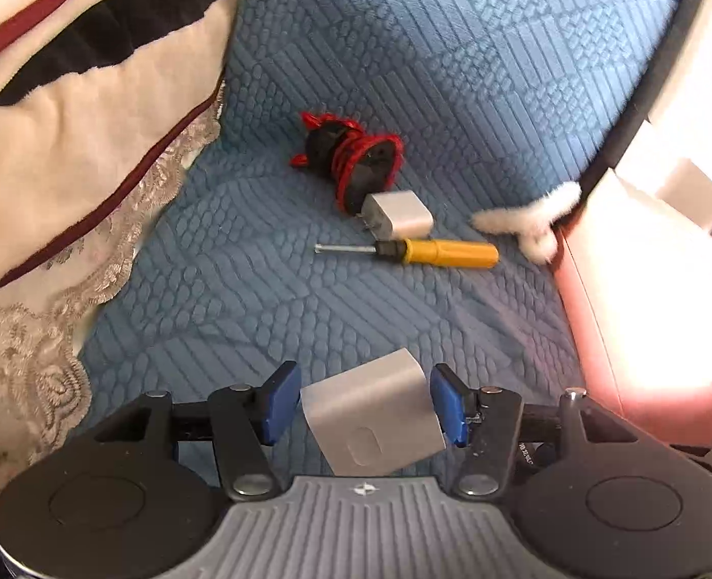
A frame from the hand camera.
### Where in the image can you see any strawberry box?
I can't tell, because I don't see any strawberry box.

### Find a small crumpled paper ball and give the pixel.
No small crumpled paper ball in view, so I can't say.

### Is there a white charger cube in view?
Yes.

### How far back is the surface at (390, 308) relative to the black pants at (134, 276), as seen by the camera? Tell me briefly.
I can't find the black pants in this picture.

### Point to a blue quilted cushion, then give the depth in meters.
(469, 74), 0.278 m

